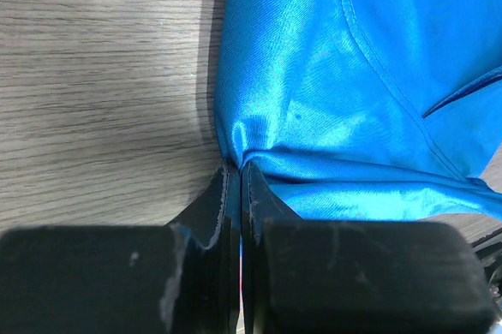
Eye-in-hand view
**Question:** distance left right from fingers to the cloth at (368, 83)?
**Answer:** 67 millimetres to the right

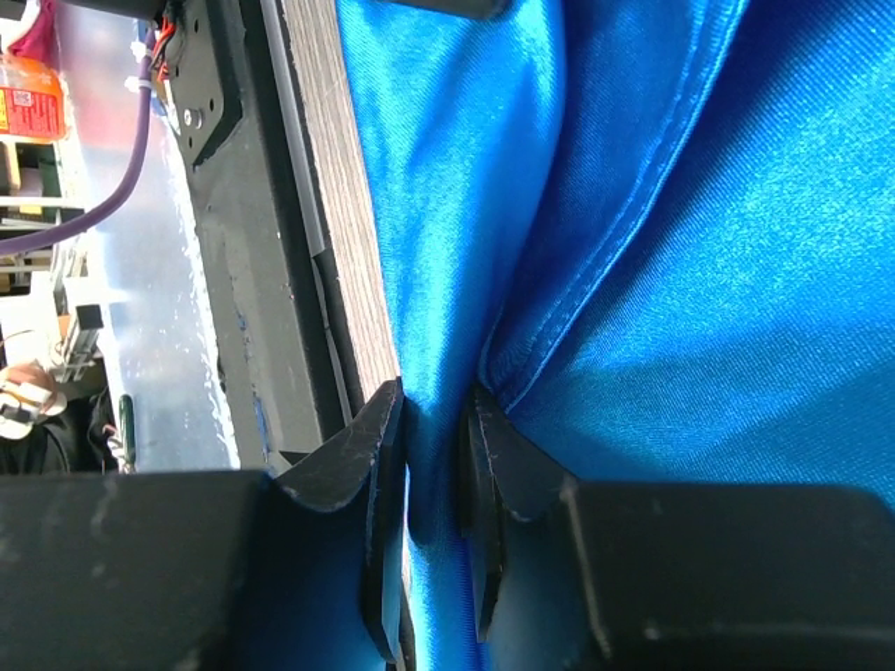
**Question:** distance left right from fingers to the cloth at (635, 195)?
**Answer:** 39 millimetres to the right

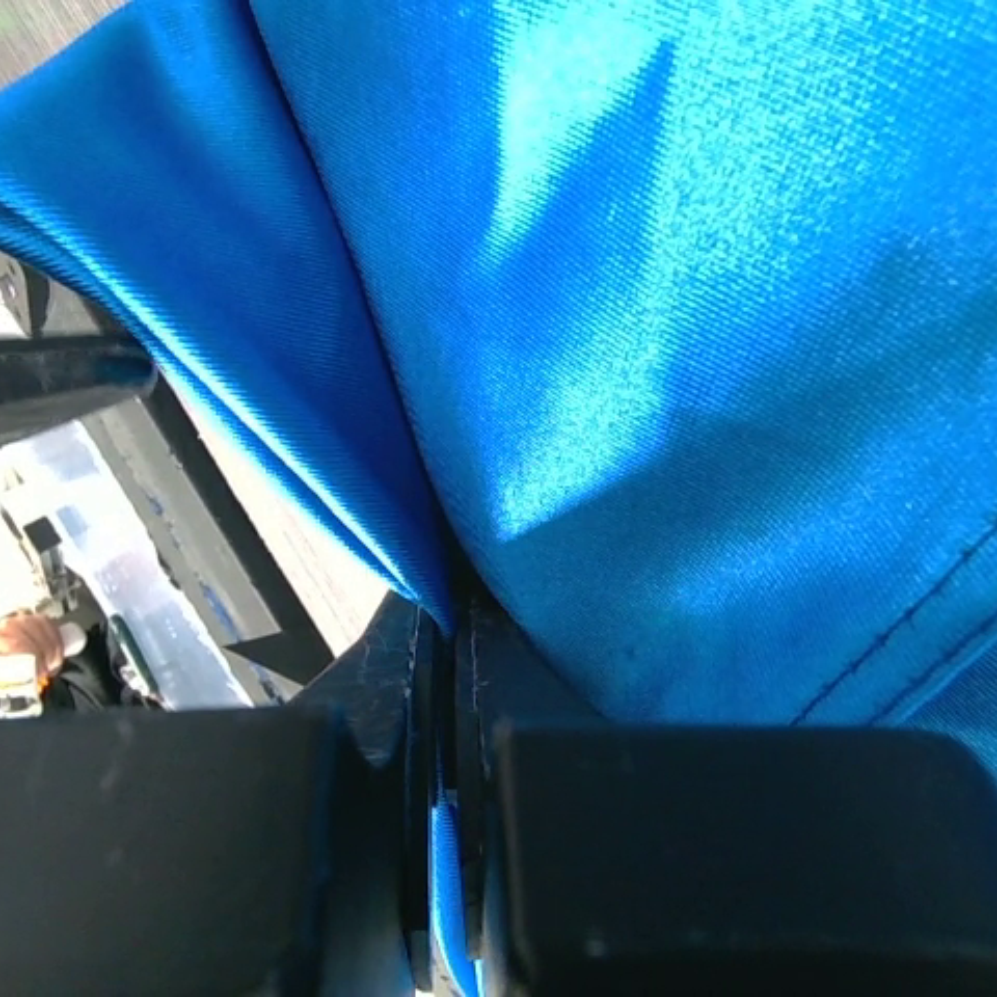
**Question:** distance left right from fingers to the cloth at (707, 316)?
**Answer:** 26 millimetres to the right

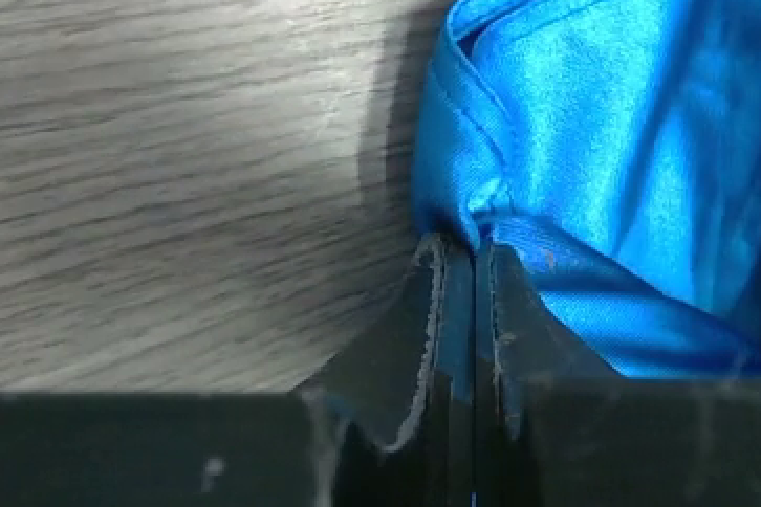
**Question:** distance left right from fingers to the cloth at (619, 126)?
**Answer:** 32 millimetres to the right

